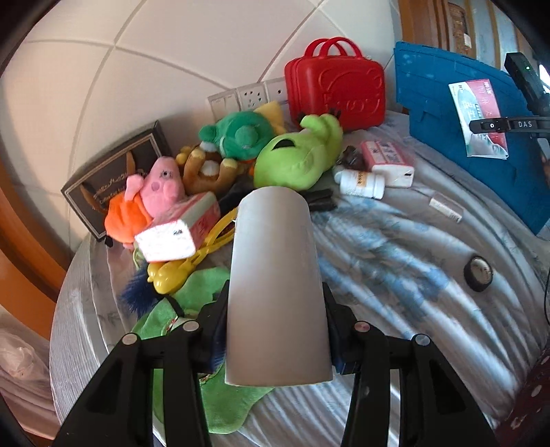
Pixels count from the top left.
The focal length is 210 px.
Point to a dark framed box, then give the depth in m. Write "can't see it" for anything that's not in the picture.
<113, 175>, 0.340 meters
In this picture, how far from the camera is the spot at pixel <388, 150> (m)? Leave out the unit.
0.360
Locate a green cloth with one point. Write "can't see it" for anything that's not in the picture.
<220, 406>
